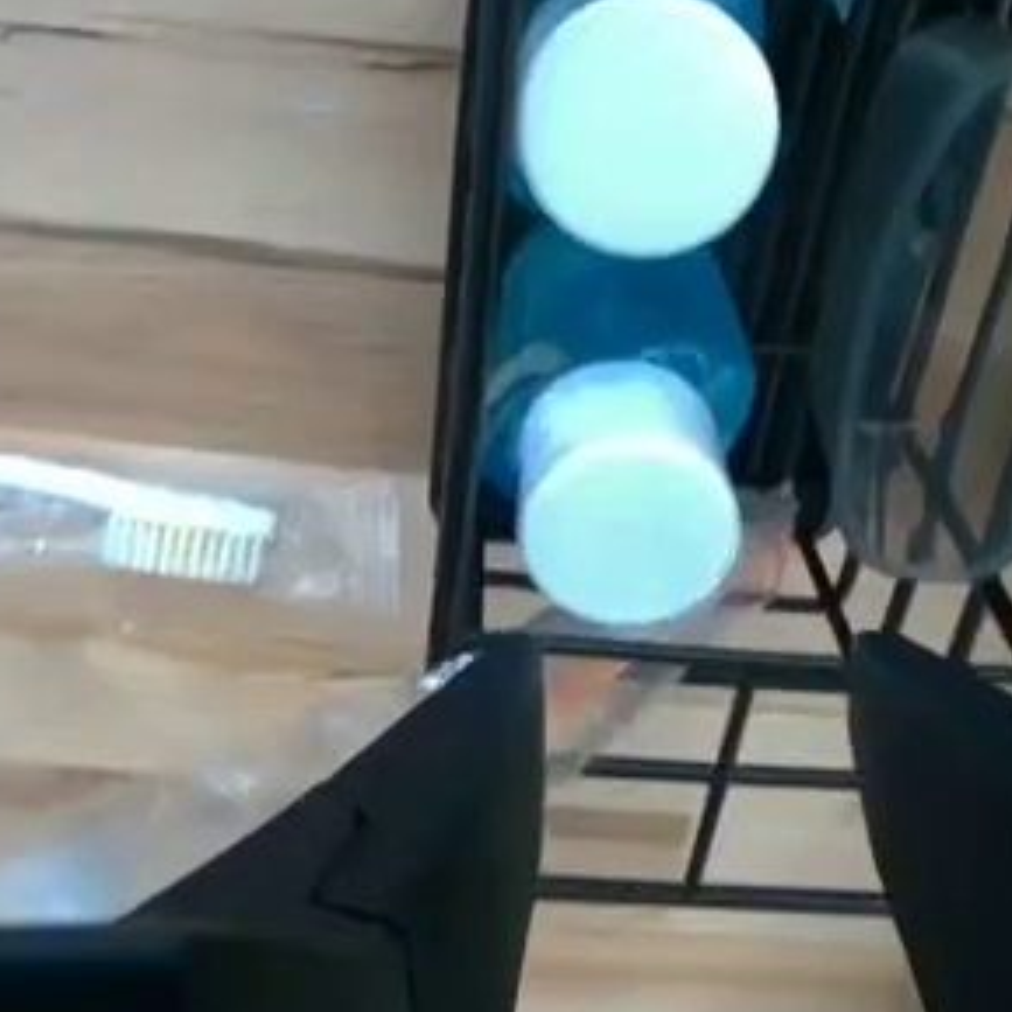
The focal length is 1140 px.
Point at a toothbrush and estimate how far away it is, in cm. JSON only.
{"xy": [176, 534], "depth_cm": 22.6}
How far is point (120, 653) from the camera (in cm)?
24.0
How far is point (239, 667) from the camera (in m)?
0.244
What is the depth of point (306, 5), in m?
0.177
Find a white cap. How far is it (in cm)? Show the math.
Location: (649, 96)
Edge pixels: (520, 124), (779, 124)
Span in pixels = 779 - 520 = 259 px
True span ≈ 2.1 cm
Depth = focal length · true span / span in pixels = 1140 · 2.1 / 259 = 9.2 cm
